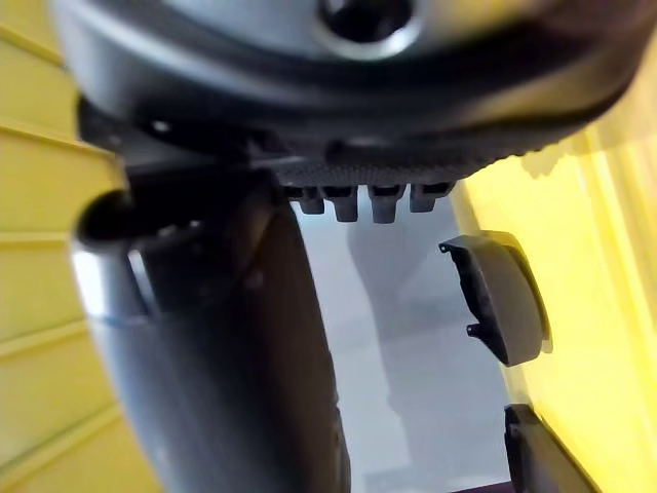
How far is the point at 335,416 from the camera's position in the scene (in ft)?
0.262

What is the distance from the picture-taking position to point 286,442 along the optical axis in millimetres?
63

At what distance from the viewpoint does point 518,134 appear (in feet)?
0.204

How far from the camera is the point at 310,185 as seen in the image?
0.094 metres

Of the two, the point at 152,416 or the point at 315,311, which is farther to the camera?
the point at 315,311

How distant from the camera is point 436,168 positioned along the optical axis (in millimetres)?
73

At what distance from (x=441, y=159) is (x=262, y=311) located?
4.9 centimetres

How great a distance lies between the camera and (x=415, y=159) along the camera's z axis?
0.068 meters

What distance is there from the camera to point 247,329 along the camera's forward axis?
0.172 feet

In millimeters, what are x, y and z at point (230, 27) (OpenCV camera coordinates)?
(-17, -36, 50)

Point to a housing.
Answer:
(503,298)

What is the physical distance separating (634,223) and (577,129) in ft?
0.382

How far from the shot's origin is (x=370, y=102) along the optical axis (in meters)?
0.054

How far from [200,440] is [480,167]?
8.2 centimetres

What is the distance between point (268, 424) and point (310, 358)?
0.051 feet

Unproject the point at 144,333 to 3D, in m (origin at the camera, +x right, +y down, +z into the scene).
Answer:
(-0.030, 0.013, 0.049)
